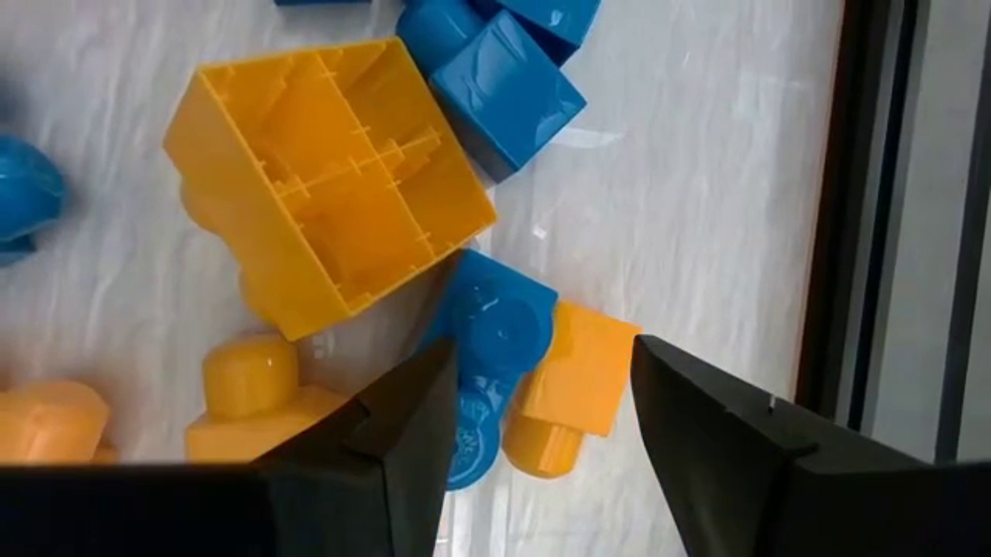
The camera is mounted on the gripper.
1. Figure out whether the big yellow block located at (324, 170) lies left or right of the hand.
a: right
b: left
b
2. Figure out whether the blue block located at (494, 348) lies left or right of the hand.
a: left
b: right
a
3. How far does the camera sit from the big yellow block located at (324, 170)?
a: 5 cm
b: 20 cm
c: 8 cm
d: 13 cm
d
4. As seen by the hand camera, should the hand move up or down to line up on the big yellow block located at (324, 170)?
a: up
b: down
a
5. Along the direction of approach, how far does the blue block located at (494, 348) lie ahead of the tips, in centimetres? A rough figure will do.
2 cm
